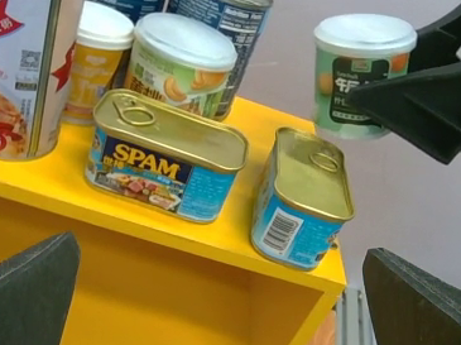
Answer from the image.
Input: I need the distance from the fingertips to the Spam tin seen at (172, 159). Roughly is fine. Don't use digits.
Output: Sixteen centimetres
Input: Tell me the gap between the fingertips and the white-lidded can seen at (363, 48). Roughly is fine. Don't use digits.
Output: Twenty-two centimetres
